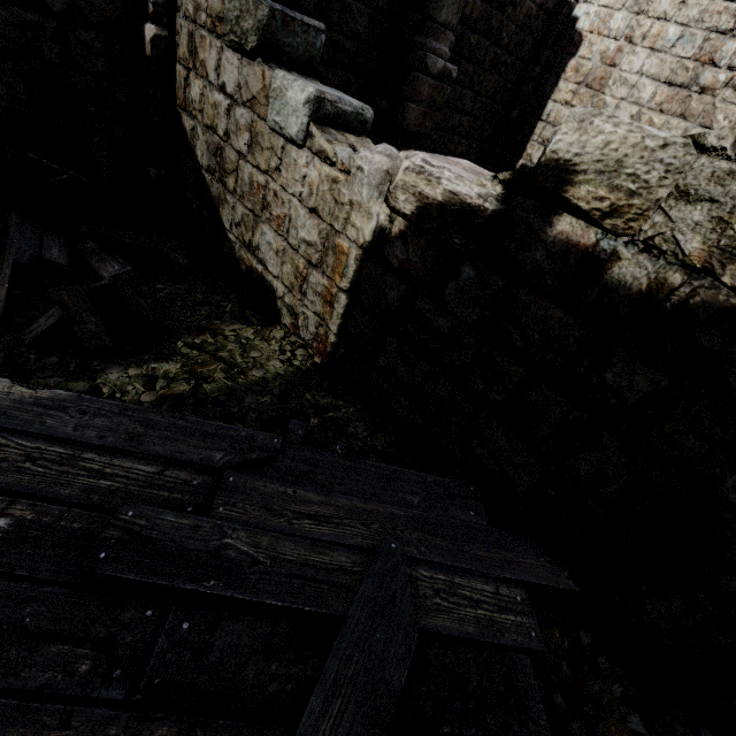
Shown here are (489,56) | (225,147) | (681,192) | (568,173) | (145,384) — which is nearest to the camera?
(681,192)

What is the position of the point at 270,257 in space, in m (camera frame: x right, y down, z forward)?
(-1.14, -1.31, 4.34)

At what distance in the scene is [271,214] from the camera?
4125 mm

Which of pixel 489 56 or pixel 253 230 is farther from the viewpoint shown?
pixel 489 56

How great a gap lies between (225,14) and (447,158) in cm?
297

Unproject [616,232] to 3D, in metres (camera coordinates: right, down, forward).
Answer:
(1.36, -0.74, 2.01)

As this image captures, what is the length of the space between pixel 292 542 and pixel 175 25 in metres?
6.20

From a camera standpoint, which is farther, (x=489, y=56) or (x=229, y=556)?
(x=489, y=56)

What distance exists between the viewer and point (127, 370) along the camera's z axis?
3.24 metres

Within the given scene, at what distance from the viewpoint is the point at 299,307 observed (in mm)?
4195

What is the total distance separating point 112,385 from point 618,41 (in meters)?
12.5

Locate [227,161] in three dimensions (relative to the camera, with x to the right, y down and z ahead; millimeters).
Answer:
(-1727, -2531, 4512)

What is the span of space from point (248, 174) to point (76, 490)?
3.65 metres

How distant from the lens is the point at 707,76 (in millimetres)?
7793

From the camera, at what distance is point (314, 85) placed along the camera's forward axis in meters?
3.44

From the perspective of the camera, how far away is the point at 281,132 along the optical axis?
3631mm

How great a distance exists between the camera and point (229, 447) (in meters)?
2.60

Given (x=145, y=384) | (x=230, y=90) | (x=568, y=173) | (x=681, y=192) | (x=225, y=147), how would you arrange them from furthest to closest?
(x=225, y=147) → (x=230, y=90) → (x=145, y=384) → (x=568, y=173) → (x=681, y=192)

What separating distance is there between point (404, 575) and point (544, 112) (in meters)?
12.2

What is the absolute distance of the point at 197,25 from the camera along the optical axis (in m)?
4.30

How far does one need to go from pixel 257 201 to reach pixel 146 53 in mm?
2546

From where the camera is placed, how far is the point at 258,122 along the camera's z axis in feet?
12.9

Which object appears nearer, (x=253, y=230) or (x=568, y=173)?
(x=568, y=173)
